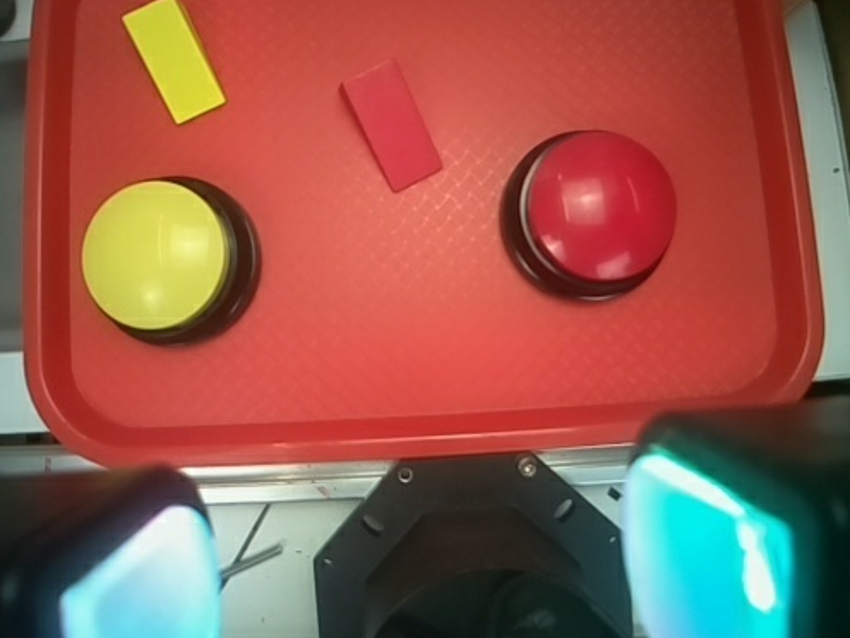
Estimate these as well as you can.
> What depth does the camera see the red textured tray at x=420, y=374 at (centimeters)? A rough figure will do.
The red textured tray at x=420, y=374 sits about 30 cm away.
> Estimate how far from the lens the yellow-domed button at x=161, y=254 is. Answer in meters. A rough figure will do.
Close to 0.26 m.
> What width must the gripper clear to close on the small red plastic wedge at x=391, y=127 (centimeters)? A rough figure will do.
Looks like 3 cm.
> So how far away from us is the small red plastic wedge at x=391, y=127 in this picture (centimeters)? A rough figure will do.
Approximately 29 cm.
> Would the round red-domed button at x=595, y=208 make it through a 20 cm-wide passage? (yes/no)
Yes.
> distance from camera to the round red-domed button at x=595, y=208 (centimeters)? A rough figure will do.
Estimated at 27 cm.
